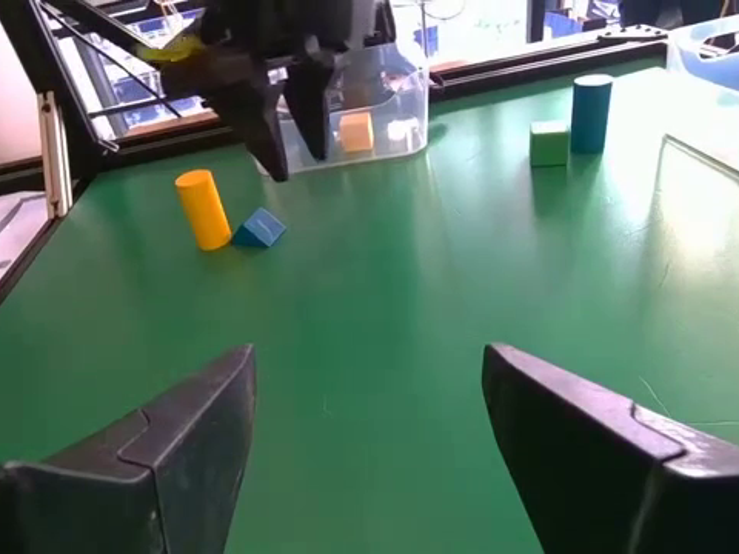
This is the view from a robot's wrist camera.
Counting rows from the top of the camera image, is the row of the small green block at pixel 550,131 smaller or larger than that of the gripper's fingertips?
The row number is smaller for the small green block at pixel 550,131.

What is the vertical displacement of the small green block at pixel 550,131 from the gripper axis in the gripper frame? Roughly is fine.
1 inch up in the tool frame.

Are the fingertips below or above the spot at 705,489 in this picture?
In the picture, the fingertips are above the spot at 705,489.

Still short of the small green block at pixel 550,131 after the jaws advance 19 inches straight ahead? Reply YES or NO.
NO.

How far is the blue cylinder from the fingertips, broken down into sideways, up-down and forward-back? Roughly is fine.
8 inches right, 2 inches up and 14 inches forward.

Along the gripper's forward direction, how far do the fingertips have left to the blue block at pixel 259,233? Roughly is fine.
Approx. 12 inches.

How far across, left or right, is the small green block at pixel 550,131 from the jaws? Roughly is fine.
My estimate is 7 inches right.

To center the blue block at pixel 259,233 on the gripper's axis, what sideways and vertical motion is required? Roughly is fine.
You'd move 3 inches left and 2 inches down.

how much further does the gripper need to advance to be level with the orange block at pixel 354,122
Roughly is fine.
Around 17 inches forward.

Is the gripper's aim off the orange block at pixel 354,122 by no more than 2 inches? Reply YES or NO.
YES.

